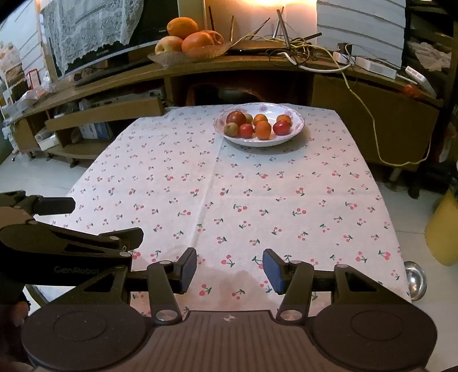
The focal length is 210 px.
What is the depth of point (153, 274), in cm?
8.1
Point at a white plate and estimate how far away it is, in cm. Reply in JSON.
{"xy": [271, 110], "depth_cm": 45.1}
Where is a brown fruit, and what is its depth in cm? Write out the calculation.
Pixel: (236, 116)
Endpoints: (227, 116), (246, 120)
Apparent size = sqrt((246 - 227)^2 + (120 - 116)^2) = 19 px
Actual size ≈ 3.8 cm
Distance from the camera = focal length * actual size / apparent size = 210 * 3.8 / 19 = 42.0 cm
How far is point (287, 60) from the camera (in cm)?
43.5
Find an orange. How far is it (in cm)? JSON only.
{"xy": [263, 127], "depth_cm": 37.4}
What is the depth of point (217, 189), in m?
0.318
